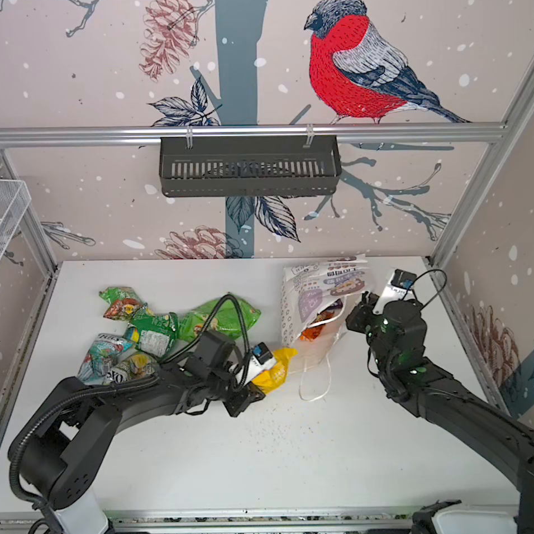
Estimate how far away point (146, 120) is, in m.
0.94
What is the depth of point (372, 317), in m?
0.75
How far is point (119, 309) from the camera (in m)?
1.05
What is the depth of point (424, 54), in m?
0.85
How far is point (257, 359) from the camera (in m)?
0.78
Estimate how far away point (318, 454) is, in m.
0.87
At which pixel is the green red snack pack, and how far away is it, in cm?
(123, 302), 105.6 cm
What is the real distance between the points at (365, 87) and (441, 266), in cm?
62.2
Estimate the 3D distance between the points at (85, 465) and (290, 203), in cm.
86.8
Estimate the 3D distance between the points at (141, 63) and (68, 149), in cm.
28.5
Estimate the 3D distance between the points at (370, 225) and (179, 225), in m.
0.56
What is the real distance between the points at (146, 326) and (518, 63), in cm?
100.0
